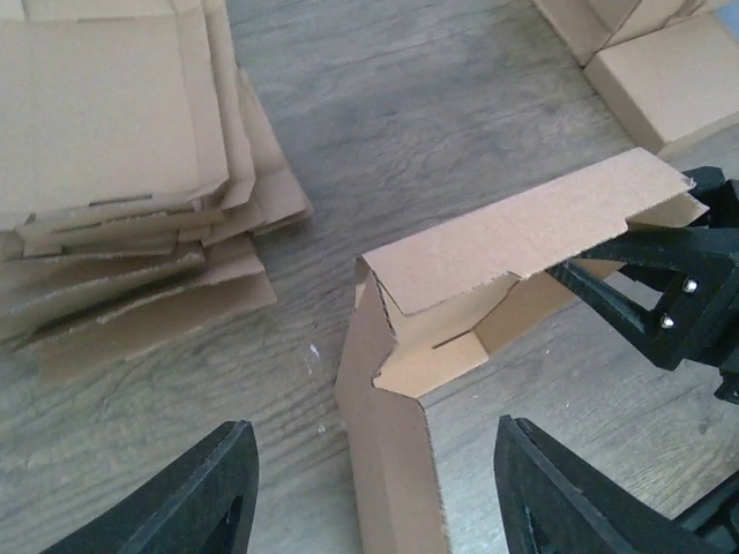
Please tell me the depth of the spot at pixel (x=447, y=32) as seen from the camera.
Close to 52.9 cm.
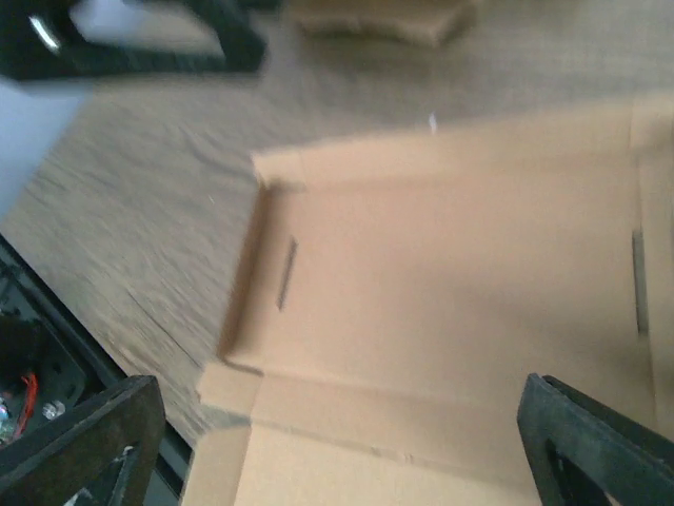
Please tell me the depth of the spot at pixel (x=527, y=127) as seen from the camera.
Close to 24.5 cm.
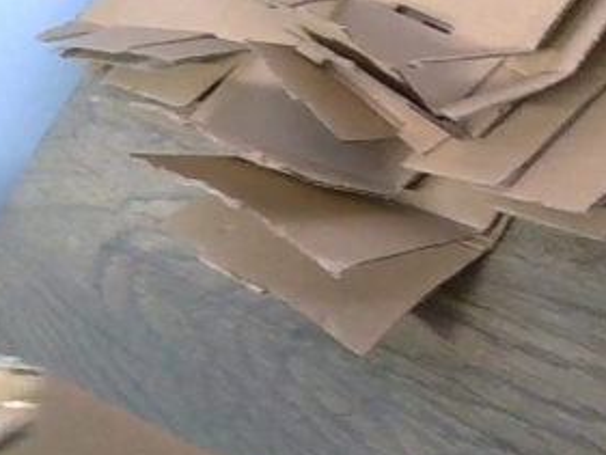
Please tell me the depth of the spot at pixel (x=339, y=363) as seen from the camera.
Close to 32.3 cm.
